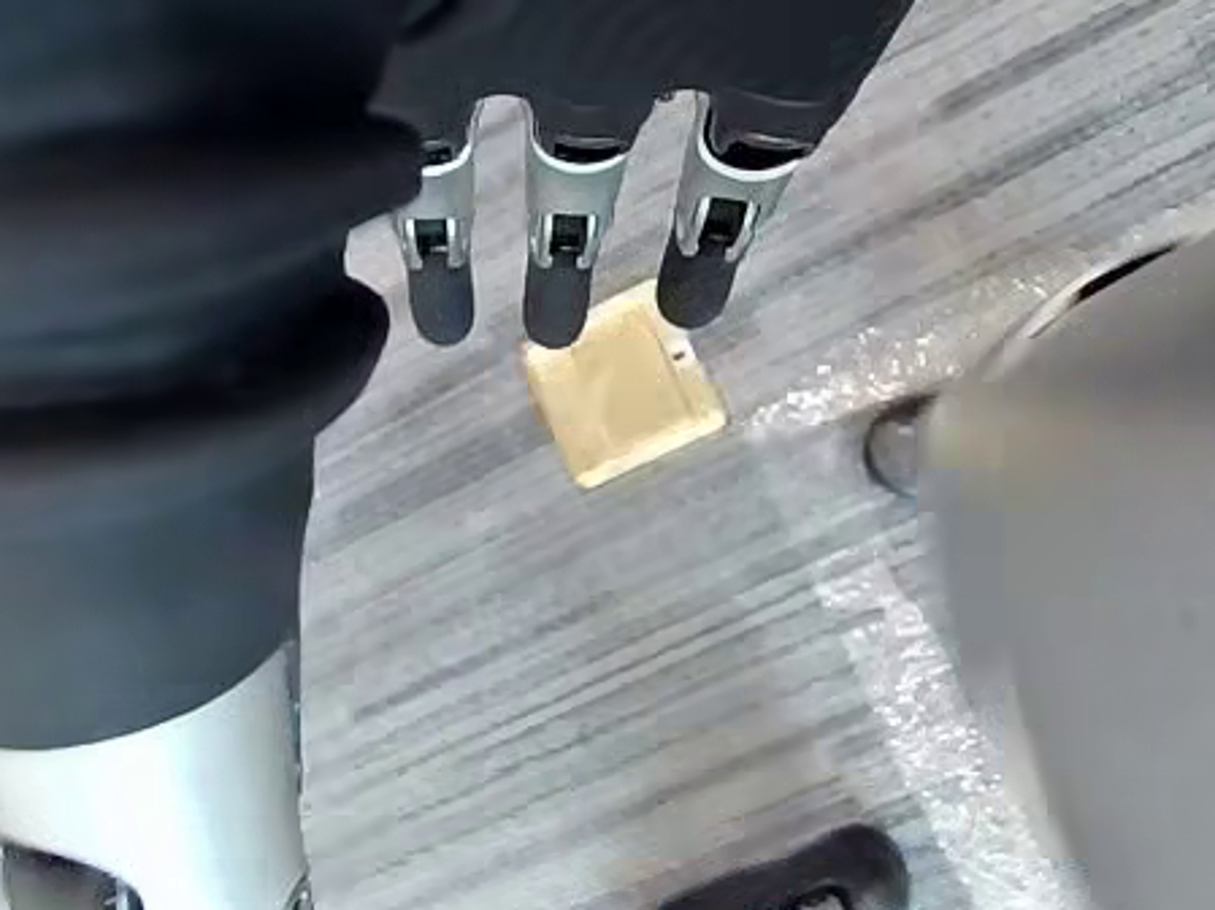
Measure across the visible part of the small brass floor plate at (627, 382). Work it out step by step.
True size ~ 11.2 cm
Edges: (549, 422), (691, 351)
Apparent size = sqrt((691 - 549)**2 + (422 - 351)**2) = 159 px
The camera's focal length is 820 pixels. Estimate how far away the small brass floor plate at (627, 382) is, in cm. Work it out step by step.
Distance = focal length * true size / apparent size = 820 * 11.2 / 159 = 57.8 cm
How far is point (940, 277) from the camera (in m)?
0.53
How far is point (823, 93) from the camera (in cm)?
8.9
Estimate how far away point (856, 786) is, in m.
0.54
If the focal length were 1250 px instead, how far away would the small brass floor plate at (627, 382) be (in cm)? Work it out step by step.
Distance = focal length * true size / apparent size = 1250 * 11.2 / 159 = 88.1 cm
